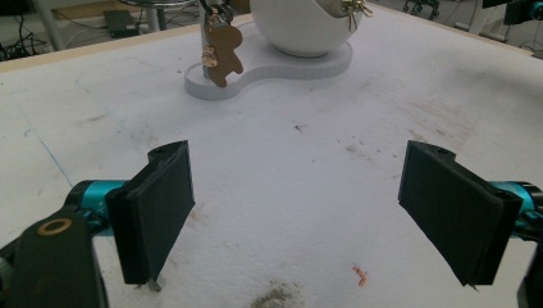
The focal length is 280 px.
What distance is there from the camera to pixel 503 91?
363 mm

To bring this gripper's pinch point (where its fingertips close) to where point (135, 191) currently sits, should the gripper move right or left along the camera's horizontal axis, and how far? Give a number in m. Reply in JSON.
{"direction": "left", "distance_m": 0.043}

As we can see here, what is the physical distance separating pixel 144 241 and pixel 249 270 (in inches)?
3.85

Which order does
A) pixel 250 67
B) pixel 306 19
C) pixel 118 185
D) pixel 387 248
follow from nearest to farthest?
pixel 118 185
pixel 387 248
pixel 306 19
pixel 250 67

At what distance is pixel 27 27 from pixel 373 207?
226.1 cm

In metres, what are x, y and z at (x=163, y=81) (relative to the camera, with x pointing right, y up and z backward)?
(-0.115, 0.077, -0.294)

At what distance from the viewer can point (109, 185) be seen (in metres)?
0.079

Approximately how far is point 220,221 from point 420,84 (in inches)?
12.38

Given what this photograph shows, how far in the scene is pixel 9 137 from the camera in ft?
0.692

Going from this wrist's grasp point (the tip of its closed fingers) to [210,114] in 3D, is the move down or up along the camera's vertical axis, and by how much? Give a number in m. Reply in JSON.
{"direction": "up", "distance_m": 0.044}

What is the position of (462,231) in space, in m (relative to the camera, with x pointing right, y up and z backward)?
(0.052, -0.021, -0.074)

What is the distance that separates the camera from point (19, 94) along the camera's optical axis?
25.3cm

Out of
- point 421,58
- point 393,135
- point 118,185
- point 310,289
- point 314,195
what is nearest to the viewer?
point 118,185

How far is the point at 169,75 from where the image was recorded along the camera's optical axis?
306 millimetres

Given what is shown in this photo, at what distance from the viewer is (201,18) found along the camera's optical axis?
0.800 ft

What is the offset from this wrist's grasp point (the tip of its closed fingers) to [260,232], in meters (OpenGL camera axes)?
(-0.017, -0.042, -0.060)

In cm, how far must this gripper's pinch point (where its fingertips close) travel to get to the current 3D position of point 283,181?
9.4

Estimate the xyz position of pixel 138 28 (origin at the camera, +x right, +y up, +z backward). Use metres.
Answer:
(-0.900, 0.847, -1.871)

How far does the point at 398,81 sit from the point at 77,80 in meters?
0.367

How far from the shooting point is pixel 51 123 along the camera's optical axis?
0.748ft

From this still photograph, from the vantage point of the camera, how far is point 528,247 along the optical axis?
0.186m

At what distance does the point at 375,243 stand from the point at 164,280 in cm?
12.7

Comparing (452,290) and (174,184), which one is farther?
(452,290)

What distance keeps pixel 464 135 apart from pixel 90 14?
2.517 m

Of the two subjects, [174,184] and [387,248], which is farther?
[387,248]

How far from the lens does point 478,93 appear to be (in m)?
0.353

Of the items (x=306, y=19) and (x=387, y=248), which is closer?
(x=387, y=248)
